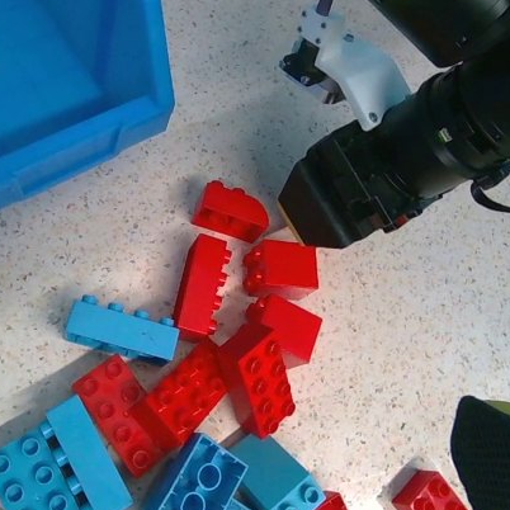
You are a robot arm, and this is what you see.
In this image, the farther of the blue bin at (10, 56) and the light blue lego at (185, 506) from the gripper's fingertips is the blue bin.
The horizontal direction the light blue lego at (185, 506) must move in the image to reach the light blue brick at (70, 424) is left.
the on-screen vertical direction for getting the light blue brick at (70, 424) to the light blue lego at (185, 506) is down
